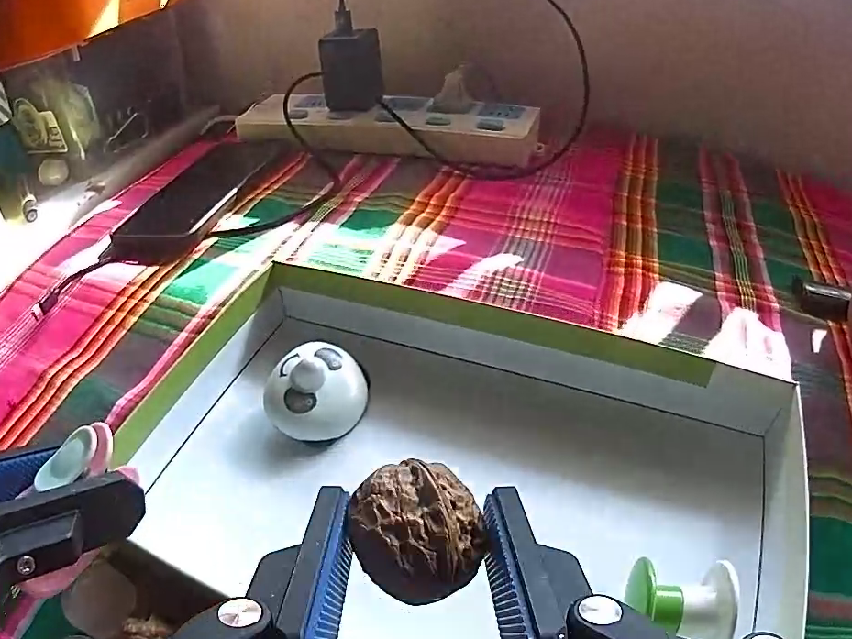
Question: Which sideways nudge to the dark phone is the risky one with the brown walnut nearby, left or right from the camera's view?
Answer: right

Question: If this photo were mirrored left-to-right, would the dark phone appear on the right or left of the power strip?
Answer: right

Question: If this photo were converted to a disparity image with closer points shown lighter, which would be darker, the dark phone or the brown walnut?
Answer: the dark phone

